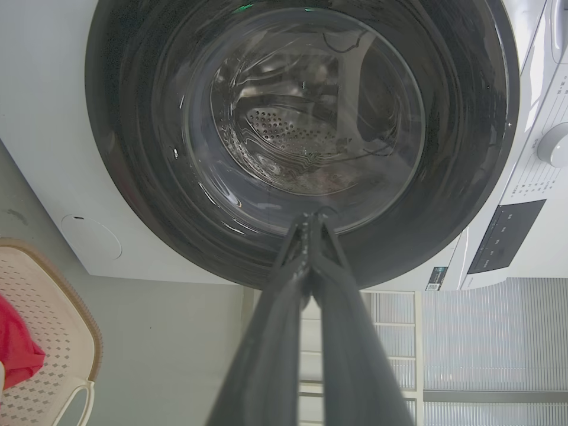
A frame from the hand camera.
What depth would a depth sensor at the camera report for the basket at [52, 331]? Reply in plain English.

About 50.2 cm.

Estimate how far from the lens the spot at [362, 87] is. Reply in plain English.

Depth: 37.0 cm.

How far into the scene is the spot at [149, 373], counting from the camera? Reply in plain English.

89.7 cm or so.

Roughly how far is the spot at [313, 118] from the basket at [52, 331] in the actual scene? Reply in plain English.

I'd say 53.8 cm.

Which one is deeper in the image, the spot at [451, 212] or the spot at [313, 118]? Reply in plain English.

The more distant is the spot at [313, 118].

Please report how much more distance separates the camera from the spot at [520, 186] than from the spot at [538, 64]. Reply in plain English.

by 10.6 cm

